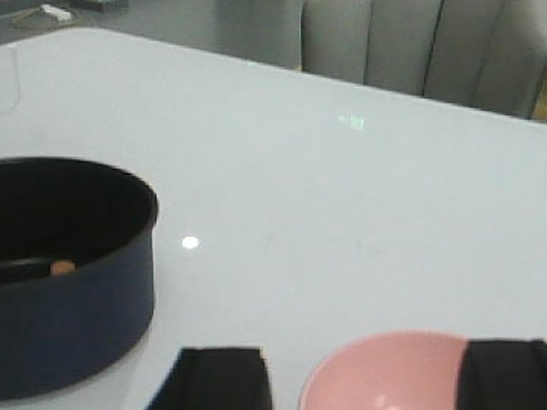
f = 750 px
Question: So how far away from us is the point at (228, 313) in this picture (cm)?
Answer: 52.8cm

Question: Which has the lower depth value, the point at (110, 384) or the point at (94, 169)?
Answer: The point at (110, 384)

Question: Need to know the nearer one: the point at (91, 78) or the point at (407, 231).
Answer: The point at (407, 231)

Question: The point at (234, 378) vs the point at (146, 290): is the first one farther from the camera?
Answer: No

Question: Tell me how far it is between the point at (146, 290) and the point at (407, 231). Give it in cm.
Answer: 24.9cm

